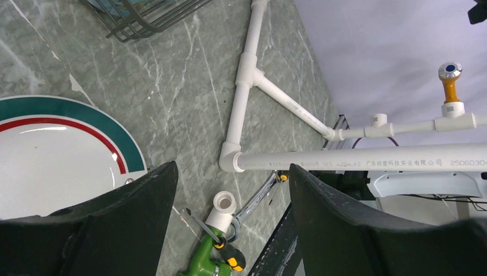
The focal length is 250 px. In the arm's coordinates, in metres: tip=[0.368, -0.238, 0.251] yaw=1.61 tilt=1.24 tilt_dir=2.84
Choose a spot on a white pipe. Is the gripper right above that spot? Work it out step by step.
White pipe: pixel (450, 157)
Where the gripper would land: (111, 180)
Error right in the picture ≈ 0.184 m
Error up in the picture ≈ 0.018 m
Picture right, in the arm's axes = (cos(yaw), sin(yaw)) = (cos(1.61), sin(1.61)) = (-0.039, 0.999)
Picture up, in the arm's axes = (-sin(yaw), cos(yaw)) = (-0.999, -0.039)
Move = error right × picture right + error up × picture up = 0.184 × (-0.039, 0.999) + 0.018 × (-0.999, -0.039) = (-0.025, 0.183) m
Target = tip + move = (0.368, -0.238) + (-0.025, 0.183) = (0.343, -0.055) m
Length of the move = √((-0.025)² + 0.183²) = 0.185 m
Lined up (within 0.02 m)? 0.185 ≥ 0.02, so no
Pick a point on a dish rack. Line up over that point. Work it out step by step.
Dish rack: pixel (159, 11)
Where the gripper would land: (111, 180)
Error right in the picture ≈ 0.036 m
Error up in the picture ≈ 0.263 m
Picture right, in the arm's axes = (cos(yaw), sin(yaw)) = (cos(1.61), sin(1.61)) = (-0.039, 0.999)
Picture up, in the arm's axes = (-sin(yaw), cos(yaw)) = (-0.999, -0.039)
Move = error right × picture right + error up × picture up = 0.036 × (-0.039, 0.999) + 0.263 × (-0.999, -0.039) = (-0.264, 0.026) m
Target = tip + move = (0.368, -0.238) + (-0.264, 0.026) = (0.104, -0.212) m
Length of the move = √((-0.264)² + 0.026²) = 0.265 m
Already lined up (within 0.02 m)? 0.265 ≥ 0.02, so no
